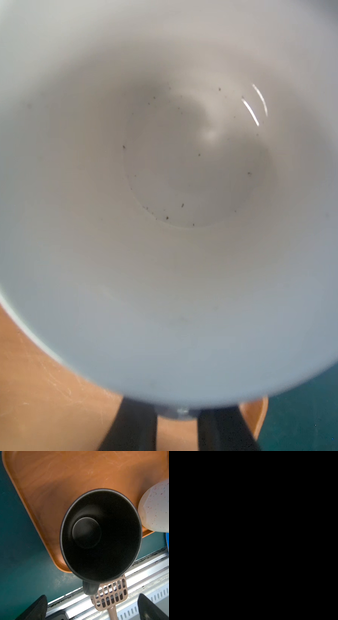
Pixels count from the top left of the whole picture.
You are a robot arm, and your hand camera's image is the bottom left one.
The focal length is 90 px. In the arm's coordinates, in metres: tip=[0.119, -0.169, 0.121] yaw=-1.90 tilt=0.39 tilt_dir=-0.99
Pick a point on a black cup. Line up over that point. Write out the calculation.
Black cup: pixel (100, 535)
Going straight down, the gripper lands at: (89, 582)
Gap right in the picture ≈ 0.040 m
Gap up in the picture ≈ 0.040 m
Picture right, in the arm's axes = (cos(yaw), sin(yaw)) = (cos(-1.90), sin(-1.90)) = (-0.323, -0.946)
Picture up, in the arm's axes = (-sin(yaw), cos(yaw)) = (0.946, -0.323)
Move = gap right × picture right + gap up × picture up = 0.040 × (-0.323, -0.946) + 0.040 × (0.946, -0.323) = (0.025, -0.051) m
Target = tip + move = (0.119, -0.169) + (0.025, -0.051) = (0.144, -0.220) m
Distance to move = √(0.025² + (-0.051)²) = 0.057 m
Lined up before moving (within 0.02 m)? 0.057 ≥ 0.02, so no
